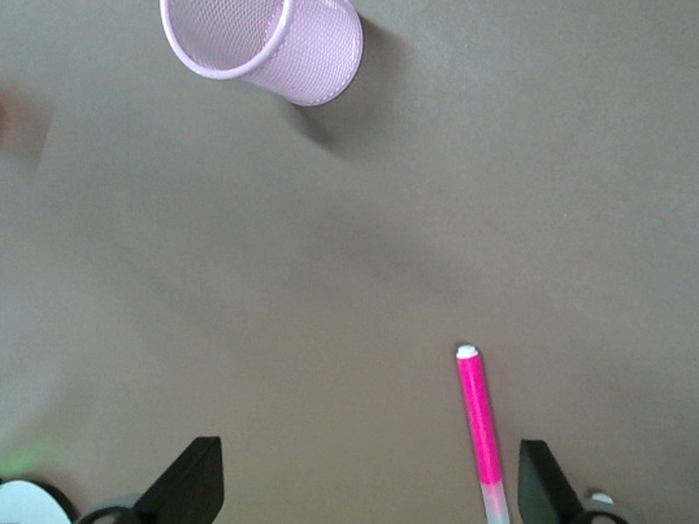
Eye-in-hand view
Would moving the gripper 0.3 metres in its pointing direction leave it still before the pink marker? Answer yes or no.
no

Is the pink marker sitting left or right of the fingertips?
right

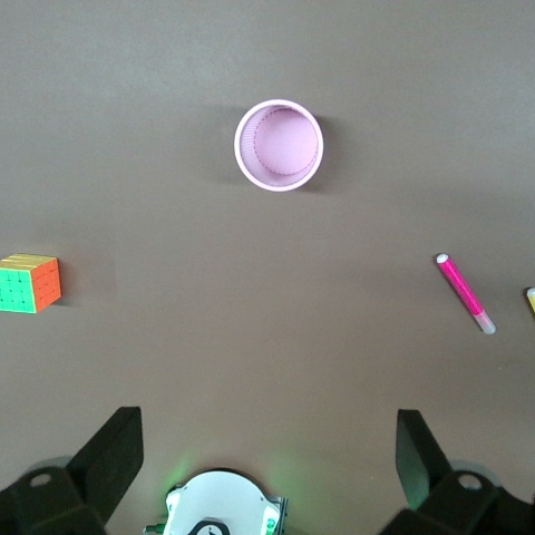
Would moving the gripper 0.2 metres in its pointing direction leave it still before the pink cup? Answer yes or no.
yes

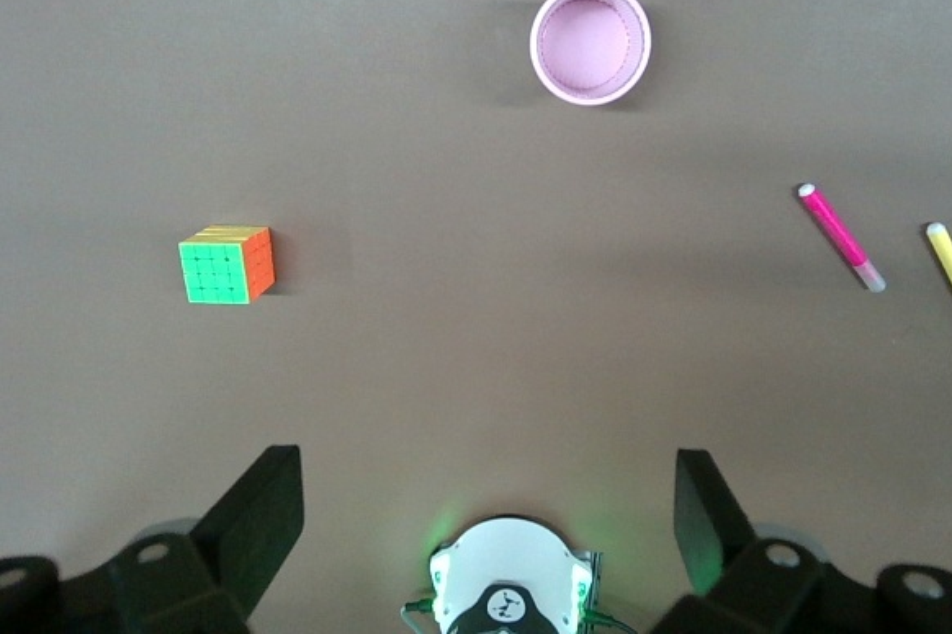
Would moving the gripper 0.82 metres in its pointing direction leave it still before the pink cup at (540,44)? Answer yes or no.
no

